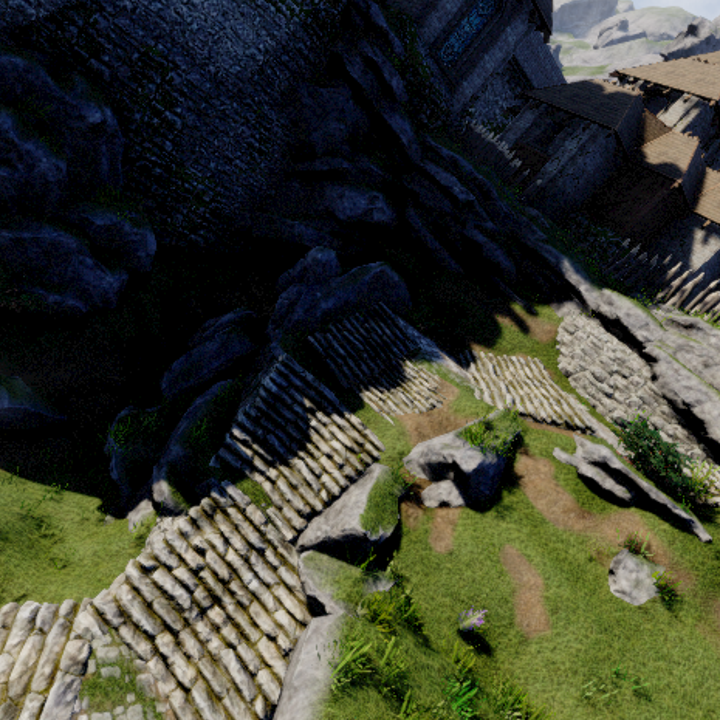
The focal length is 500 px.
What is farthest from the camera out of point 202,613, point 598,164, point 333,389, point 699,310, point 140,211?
point 598,164

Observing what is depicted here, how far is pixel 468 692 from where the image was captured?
10055mm

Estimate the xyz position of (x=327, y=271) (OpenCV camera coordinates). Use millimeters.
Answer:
(-1301, -3464, 18781)

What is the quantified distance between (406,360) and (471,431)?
4.39m

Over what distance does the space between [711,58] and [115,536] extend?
145ft

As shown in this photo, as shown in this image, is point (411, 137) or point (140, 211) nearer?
point (140, 211)

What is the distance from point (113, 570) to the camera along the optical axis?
34.7 ft

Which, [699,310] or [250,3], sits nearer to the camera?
[250,3]

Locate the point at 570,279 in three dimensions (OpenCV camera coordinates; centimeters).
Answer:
(915, -366, 2228)

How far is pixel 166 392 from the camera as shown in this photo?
16376 mm

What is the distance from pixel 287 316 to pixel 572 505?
10.7 m

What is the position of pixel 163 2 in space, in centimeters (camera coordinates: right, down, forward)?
(-695, -1264, 1573)

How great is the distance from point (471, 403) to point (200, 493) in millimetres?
8804

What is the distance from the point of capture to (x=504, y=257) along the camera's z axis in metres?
22.8

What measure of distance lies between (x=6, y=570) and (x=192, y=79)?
1675cm

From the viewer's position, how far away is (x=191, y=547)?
10982mm

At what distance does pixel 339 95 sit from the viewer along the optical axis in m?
20.1

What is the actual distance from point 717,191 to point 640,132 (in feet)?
17.8

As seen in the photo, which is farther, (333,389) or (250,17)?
(250,17)

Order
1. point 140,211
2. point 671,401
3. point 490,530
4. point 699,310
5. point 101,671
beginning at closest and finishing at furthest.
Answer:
point 101,671
point 490,530
point 140,211
point 671,401
point 699,310

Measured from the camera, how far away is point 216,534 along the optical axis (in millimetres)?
11299

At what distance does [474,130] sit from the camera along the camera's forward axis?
24997 mm

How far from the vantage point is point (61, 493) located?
12896 mm
